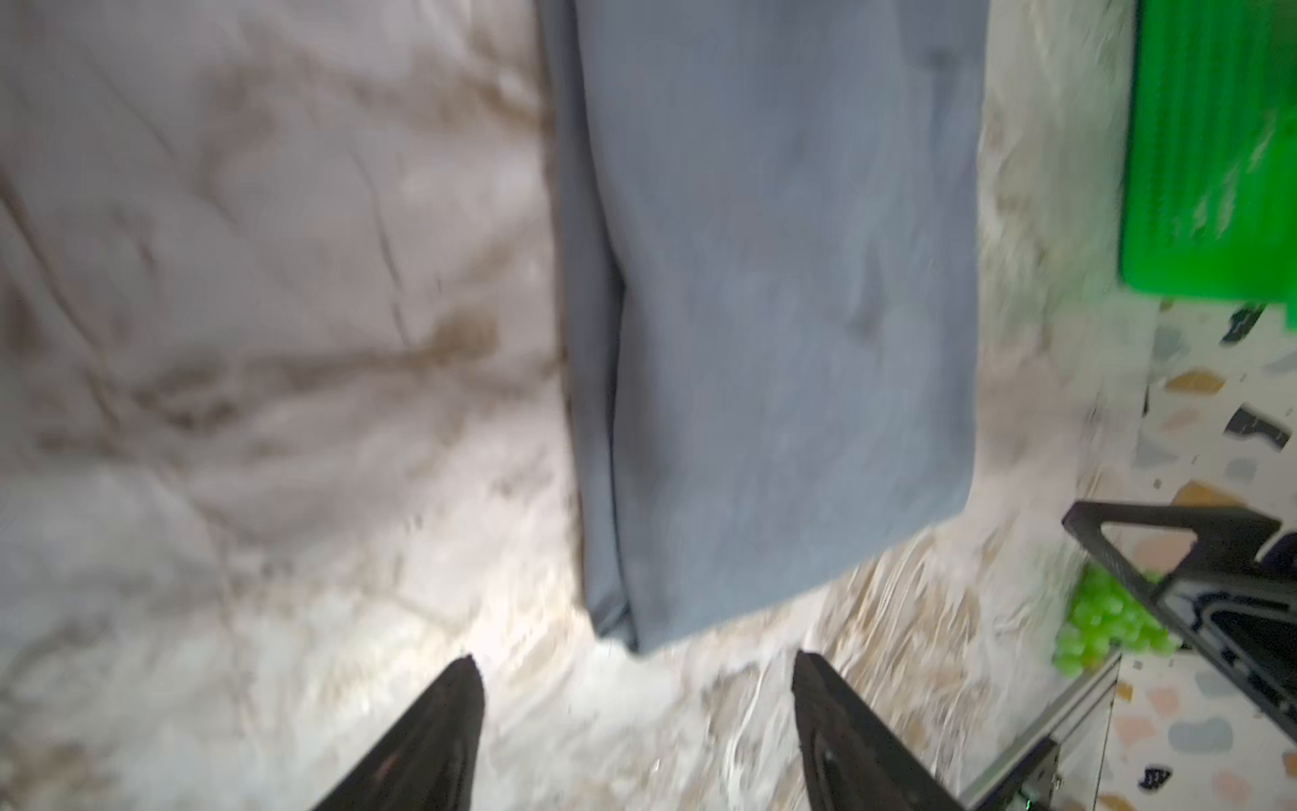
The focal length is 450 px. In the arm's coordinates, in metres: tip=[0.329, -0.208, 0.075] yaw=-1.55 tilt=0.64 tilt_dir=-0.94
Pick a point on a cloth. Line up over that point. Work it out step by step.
Cloth: pixel (767, 133)
Where the gripper would land: (536, 570)
Gap right in the picture ≈ 0.068 m
Gap up in the picture ≈ 0.129 m
Picture right, in the arm's axes = (cos(yaw), sin(yaw)) = (cos(-1.55), sin(-1.55)) = (0.021, -1.000)
Picture up, in the arm's axes = (-sin(yaw), cos(yaw)) = (1.000, 0.021)
Move = gap right × picture right + gap up × picture up = 0.068 × (0.021, -1.000) + 0.129 × (1.000, 0.021) = (0.130, -0.065) m
New position = tip + move = (0.329, -0.208) + (0.130, -0.065) = (0.459, -0.273) m
Distance to move = √(0.130² + (-0.065)²) = 0.145 m
Already lined up (within 0.02 m)? 0.145 ≥ 0.02, so no
